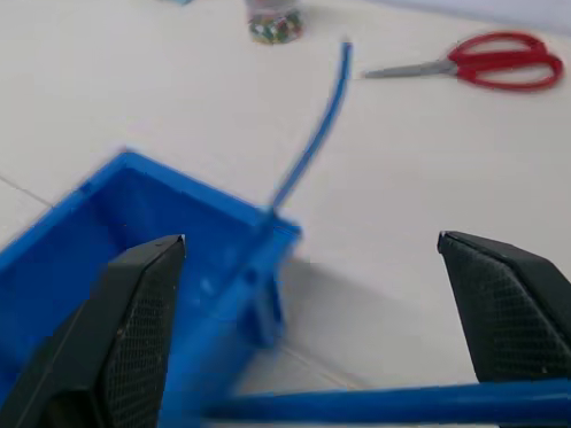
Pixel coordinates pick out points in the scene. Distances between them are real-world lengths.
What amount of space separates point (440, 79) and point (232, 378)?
0.321 m

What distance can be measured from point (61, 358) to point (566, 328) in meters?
0.070

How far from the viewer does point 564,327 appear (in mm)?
65

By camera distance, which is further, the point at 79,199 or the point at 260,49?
the point at 260,49

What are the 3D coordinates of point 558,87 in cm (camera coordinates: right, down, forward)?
(23.7, -11.0, 39.7)

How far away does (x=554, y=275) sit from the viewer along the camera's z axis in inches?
2.90

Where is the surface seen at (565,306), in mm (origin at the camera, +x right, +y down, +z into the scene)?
(41, 14, 68)

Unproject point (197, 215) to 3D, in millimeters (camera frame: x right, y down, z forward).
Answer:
(-45, 1, 230)

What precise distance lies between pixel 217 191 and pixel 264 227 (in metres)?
0.033

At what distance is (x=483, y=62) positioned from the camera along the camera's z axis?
420mm

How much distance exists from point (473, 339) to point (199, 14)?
538 millimetres

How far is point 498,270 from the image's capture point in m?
0.079

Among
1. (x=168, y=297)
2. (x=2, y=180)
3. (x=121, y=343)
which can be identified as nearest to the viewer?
(x=121, y=343)

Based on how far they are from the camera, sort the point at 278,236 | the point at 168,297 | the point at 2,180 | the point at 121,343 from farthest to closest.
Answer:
1. the point at 2,180
2. the point at 278,236
3. the point at 168,297
4. the point at 121,343

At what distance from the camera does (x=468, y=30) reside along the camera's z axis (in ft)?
1.532

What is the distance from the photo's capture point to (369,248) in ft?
0.953

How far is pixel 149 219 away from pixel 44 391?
0.686ft

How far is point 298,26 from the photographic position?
475 millimetres

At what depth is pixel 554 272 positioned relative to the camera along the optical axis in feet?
0.245

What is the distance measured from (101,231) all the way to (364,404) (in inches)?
8.29

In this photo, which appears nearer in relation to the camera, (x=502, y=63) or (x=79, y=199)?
(x=79, y=199)

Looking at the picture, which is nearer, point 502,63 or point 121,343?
point 121,343

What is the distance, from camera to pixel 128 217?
253 millimetres
